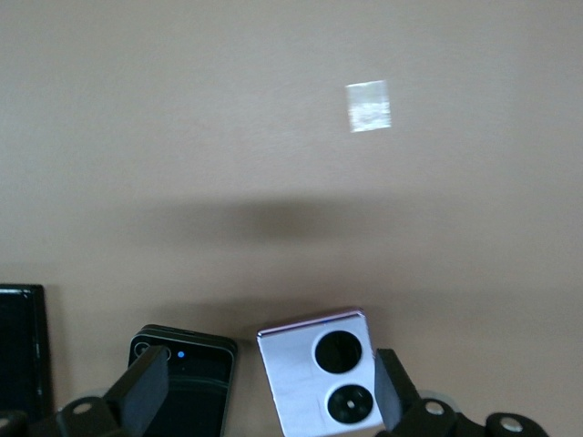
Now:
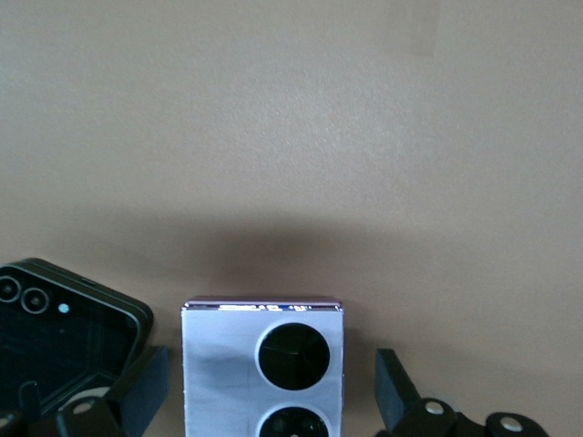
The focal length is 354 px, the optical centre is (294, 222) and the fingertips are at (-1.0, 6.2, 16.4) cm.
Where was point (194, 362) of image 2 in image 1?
[274, 370]
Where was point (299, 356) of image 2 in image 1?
[341, 350]
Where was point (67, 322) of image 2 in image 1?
[185, 363]
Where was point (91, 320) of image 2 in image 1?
[199, 357]
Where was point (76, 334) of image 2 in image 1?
[193, 369]
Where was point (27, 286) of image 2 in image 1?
[154, 345]
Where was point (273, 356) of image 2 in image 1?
[325, 354]
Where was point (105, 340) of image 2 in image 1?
[212, 369]
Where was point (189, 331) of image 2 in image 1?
[265, 351]
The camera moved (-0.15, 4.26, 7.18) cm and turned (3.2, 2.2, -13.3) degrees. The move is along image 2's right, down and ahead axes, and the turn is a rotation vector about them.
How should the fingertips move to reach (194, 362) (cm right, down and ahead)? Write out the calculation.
Same point in image 1: (274, 370)
Lens distortion: small
Corrected for the turn = (274, 370) rotated by (-3.2, -2.2, 13.3) degrees = (223, 384)
Disparity in x = 223 - 194 = 29 px
Pixels from centre = 223 - 294 = -71 px
Depth = (focal length * move right - pixels from centre * move ahead) / disparity = (354 * (-0.15) - (-71) * 7.18) / 29 = (-53.1 - (-509.78)) / 29 = 456.68 / 29 = 15.7 cm
Right of the camera = (x - centre x) * depth / focal length = (194 - 294) * 15.7 / 354 = -4.4 cm
Down from the camera = (y - centre y) * depth / focal length = (362 - 222) * 15.7 / 354 = 6.2 cm
From the fingertips = (right, down, depth) - fingertips = (-4.4, 6.2, 15.7) - (-1.0, 6.2, 16.4) = (-3.4, 0.0, -0.7) cm
Between the fingers? maybe
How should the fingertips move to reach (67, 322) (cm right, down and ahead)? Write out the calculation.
Same point in image 1: (185, 363)
Lens distortion: small
Corrected for the turn = (185, 363) rotated by (-3.2, -2.2, 13.3) degrees = (134, 357)
Disparity in x = 134 - 67 = 67 px
Pixels from centre = 134 - 294 = -160 px
Depth = (focal length * move right - pixels from centre * move ahead) / disparity = (354 * (-0.15) - (-160) * 7.18) / 67 = (-53.1 - (-1148.8)) / 67 = 1095.7 / 67 = 16.4 cm
Right of the camera = (x - centre x) * depth / focal length = (67 - 294) * 16.4 / 354 = -10.5 cm
Down from the camera = (y - centre y) * depth / focal length = (322 - 222) * 16.4 / 354 = 4.6 cm
From the fingertips = (right, down, depth) - fingertips = (-10.5, 4.6, 16.4) - (-1.0, 6.2, 16.4) = (-9.5, -1.6, 0.0) cm
Between the fingers? no
